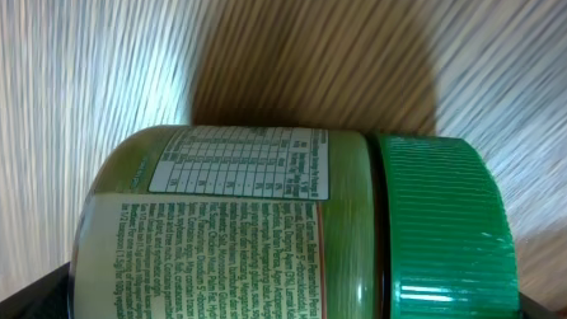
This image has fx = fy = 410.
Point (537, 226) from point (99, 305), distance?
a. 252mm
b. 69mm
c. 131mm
c. 131mm

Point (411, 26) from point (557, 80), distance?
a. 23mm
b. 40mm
b. 40mm

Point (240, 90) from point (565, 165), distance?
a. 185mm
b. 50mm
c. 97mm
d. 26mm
c. 97mm

